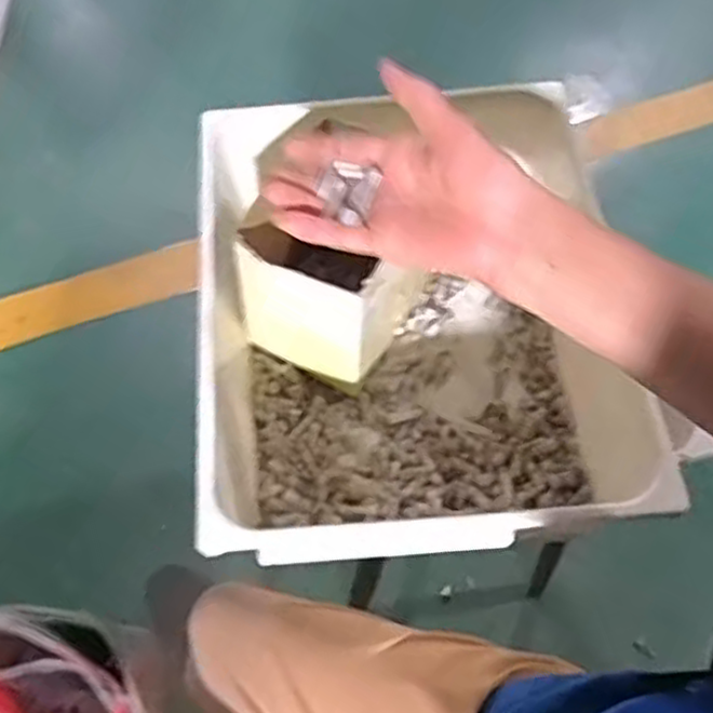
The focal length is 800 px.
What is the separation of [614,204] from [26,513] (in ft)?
4.03

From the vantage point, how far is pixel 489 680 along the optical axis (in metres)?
0.52

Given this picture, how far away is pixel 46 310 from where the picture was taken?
4.465 ft

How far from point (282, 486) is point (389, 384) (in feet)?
0.38

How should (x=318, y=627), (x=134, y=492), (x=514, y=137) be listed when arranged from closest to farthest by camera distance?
(x=318, y=627), (x=514, y=137), (x=134, y=492)

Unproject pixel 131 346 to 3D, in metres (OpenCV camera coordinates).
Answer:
(-0.385, -0.017, 1.364)

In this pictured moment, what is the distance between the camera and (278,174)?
18.00 inches

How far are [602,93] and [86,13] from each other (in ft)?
3.85

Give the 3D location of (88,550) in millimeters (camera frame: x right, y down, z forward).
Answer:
(-423, 306, 1245)

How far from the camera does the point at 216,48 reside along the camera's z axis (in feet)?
6.52

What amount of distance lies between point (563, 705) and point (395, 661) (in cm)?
11.7

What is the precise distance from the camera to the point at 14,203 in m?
1.42

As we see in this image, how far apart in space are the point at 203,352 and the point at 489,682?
28.5 centimetres

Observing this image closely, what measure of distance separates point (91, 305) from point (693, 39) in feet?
4.73

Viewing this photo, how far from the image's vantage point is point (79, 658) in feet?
1.89

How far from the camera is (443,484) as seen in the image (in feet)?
1.89

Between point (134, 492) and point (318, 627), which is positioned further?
point (134, 492)

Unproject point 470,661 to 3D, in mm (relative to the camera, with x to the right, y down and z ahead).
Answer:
(77, 207, 539)

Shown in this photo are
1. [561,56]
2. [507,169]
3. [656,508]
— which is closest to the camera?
[507,169]

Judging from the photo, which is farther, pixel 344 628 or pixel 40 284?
pixel 40 284

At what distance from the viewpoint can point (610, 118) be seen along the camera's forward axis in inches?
63.81

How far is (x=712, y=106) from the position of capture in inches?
63.45

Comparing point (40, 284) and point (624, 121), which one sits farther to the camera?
point (624, 121)
